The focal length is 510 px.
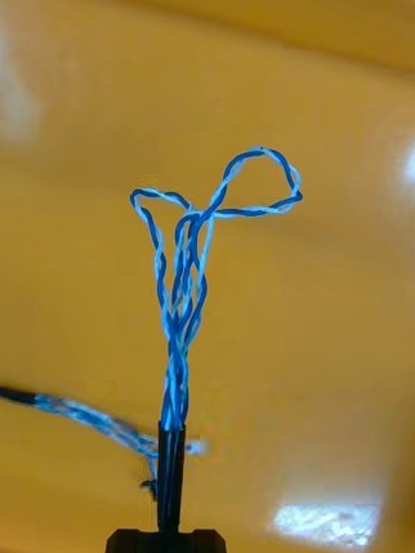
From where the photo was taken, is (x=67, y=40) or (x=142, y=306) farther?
(x=142, y=306)

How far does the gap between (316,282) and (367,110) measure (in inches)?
2.78

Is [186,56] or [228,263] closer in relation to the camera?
[186,56]

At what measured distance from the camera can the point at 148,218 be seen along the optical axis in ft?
0.682

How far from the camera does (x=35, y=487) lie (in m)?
0.244

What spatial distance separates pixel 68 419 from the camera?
0.763 ft

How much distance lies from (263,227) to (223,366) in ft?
0.210

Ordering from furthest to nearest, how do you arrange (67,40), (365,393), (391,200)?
(365,393)
(391,200)
(67,40)

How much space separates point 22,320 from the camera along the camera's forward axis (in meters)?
0.218

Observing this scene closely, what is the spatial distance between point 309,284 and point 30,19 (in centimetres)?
15.1

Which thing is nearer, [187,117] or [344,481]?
[187,117]

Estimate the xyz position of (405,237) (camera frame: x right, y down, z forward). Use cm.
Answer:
(8.1, -1.6, 21.6)

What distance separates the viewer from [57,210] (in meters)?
0.207

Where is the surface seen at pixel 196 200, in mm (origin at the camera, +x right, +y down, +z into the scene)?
(-5, -31, 208)

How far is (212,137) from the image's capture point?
20.3 centimetres

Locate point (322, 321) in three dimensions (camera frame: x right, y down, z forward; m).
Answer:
(0.050, 0.020, 0.224)

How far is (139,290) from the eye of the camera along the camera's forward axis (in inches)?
8.53

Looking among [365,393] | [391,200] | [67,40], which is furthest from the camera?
[365,393]

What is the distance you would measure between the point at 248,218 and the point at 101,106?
0.240 ft

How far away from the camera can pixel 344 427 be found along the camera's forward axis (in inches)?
9.35

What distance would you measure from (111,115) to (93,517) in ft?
0.634

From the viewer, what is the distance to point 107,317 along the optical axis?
0.219m

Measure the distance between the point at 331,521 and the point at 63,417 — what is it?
142 millimetres
